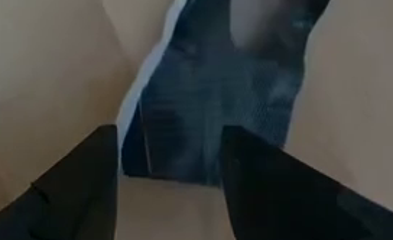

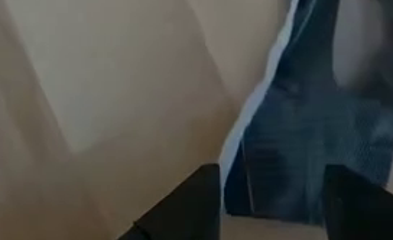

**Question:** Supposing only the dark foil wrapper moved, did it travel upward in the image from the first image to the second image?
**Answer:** no

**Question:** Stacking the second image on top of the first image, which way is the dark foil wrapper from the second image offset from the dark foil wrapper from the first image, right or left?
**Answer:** right

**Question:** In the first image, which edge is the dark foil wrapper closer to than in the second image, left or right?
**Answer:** left

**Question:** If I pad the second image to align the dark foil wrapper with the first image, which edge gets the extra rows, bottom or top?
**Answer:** bottom

